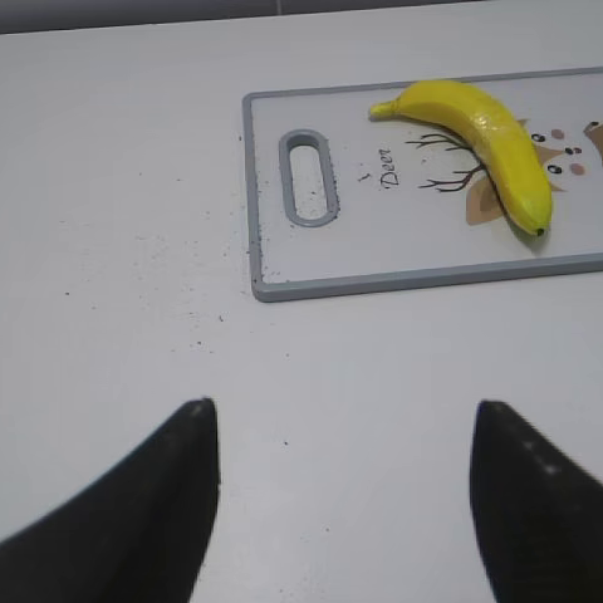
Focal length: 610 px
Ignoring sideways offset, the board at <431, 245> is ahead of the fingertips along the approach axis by 31.0 cm.
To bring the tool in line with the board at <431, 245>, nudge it right.
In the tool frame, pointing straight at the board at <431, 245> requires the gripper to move down.
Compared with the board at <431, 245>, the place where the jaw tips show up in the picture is lower.
